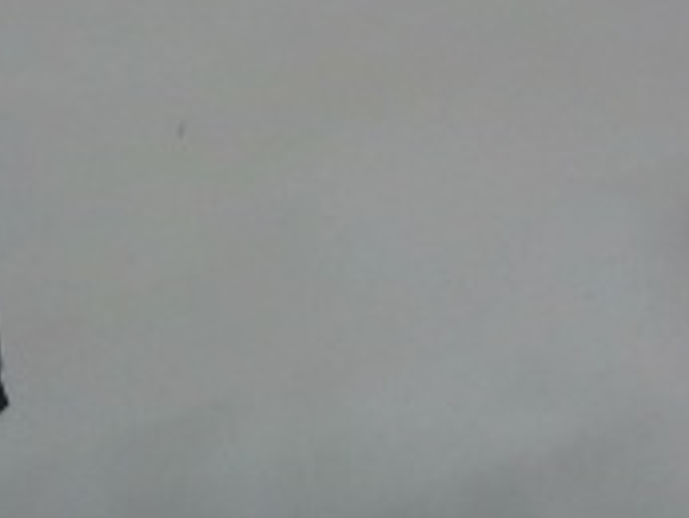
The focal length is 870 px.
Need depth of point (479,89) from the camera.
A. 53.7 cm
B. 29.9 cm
B. 29.9 cm
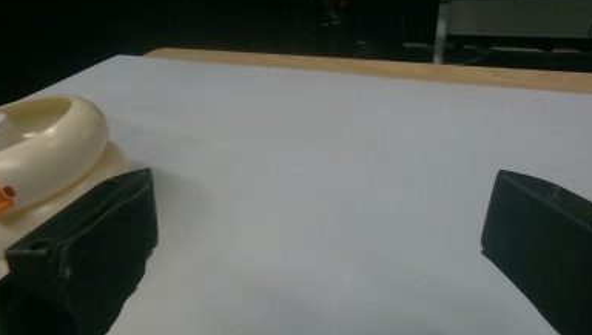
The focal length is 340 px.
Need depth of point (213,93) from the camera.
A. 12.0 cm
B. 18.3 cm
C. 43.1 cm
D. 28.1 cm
C. 43.1 cm
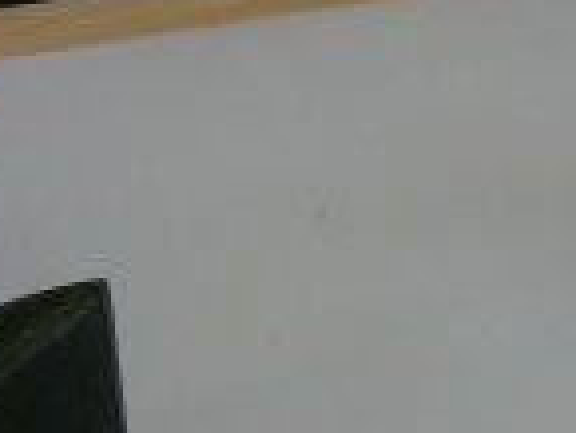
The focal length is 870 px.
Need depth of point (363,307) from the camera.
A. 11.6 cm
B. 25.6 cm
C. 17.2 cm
B. 25.6 cm
